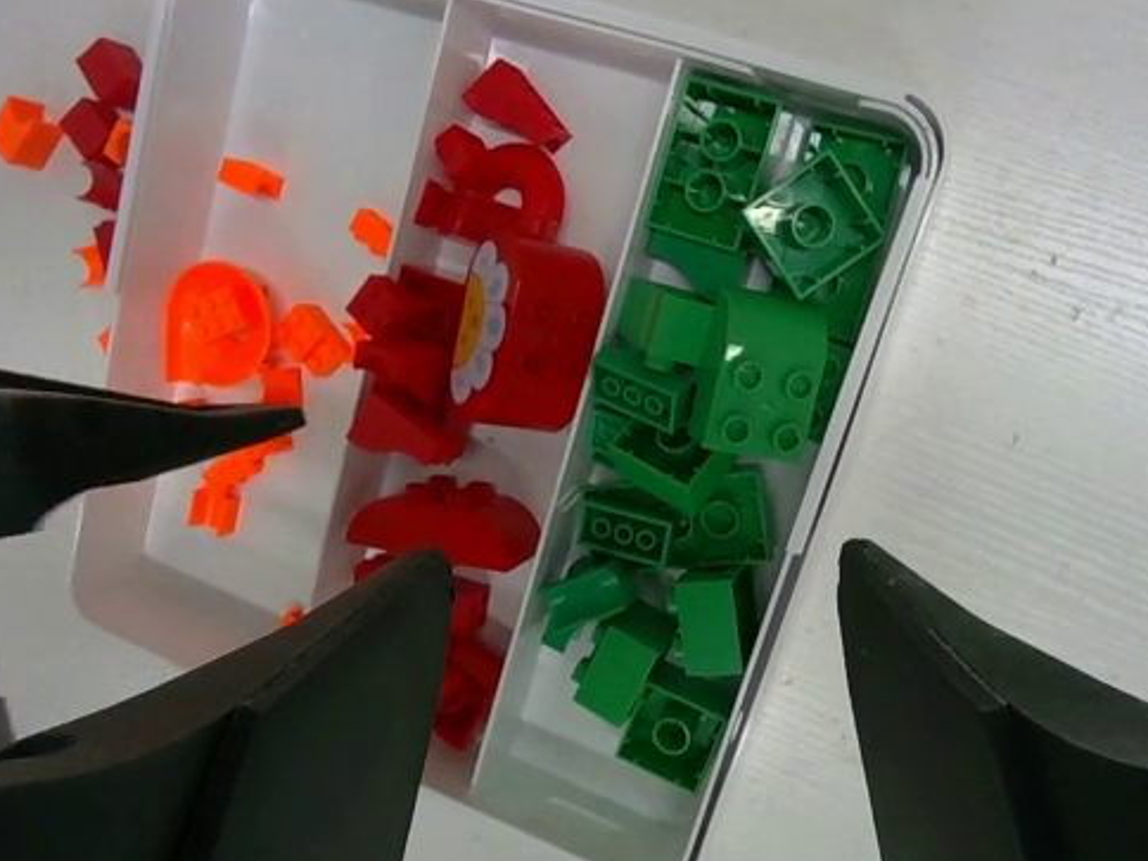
A straight line from the white tray at (309, 62) to the small orange lego at (20, 134) would be one hundred thirty millimetres long.
In the depth comparison of the green brick at (769, 342) and the white tray at (309, 62), the closer one is the green brick.
To fit around the green brick at (769, 342), the fingers should spread thirty-four millimetres.
